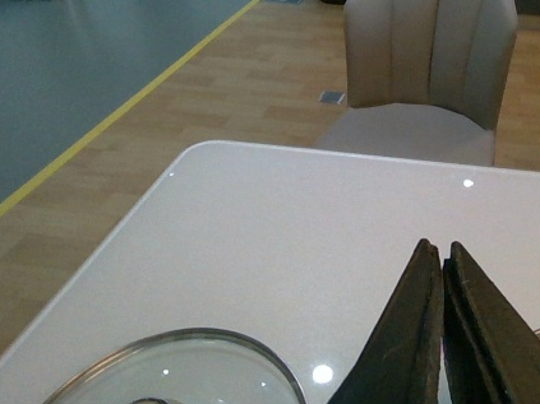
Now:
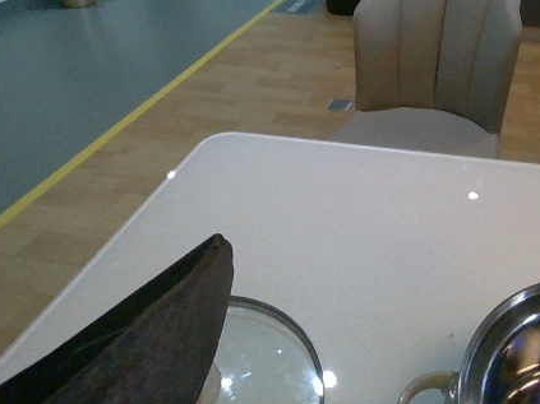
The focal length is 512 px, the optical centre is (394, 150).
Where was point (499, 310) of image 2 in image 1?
hidden
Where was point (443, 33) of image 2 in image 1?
[436, 27]
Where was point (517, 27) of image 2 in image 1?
[513, 20]
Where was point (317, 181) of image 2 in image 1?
[305, 194]
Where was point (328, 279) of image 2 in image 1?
[317, 305]
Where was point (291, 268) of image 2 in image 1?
[277, 292]
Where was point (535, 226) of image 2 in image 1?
[534, 241]
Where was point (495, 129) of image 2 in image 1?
[491, 126]
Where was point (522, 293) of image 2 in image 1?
hidden
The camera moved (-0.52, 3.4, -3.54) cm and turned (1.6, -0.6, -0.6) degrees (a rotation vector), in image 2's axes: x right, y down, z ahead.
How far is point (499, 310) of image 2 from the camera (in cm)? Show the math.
Same point in image 1: hidden, so can't triangulate
Depth by eye ~ 35.8 cm
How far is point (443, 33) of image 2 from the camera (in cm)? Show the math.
Same point in image 1: (436, 27)
Lens distortion: small
With the camera's turn undone = (436, 27) rotated by (-1.6, 0.6, 0.6) degrees = (442, 42)
Parallax in y = 42 - 33 = 9 px, too small to triangulate
Depth by eye ~ 143.4 cm
